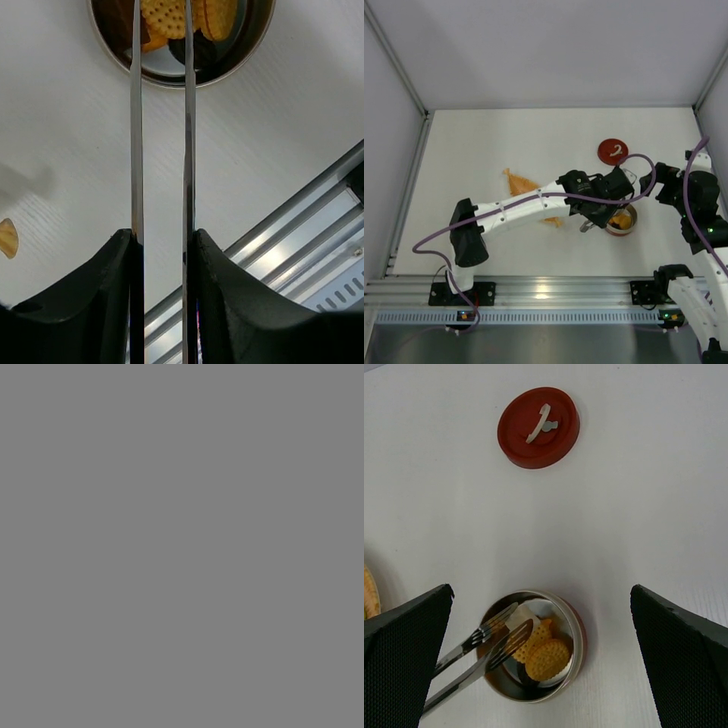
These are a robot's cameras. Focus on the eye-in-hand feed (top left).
Measured at the fingertips, my distance to the tin @ column 265, row 22 is 155 mm.
The food @ column 163, row 9 lies roughly 153 mm from the fingertips.
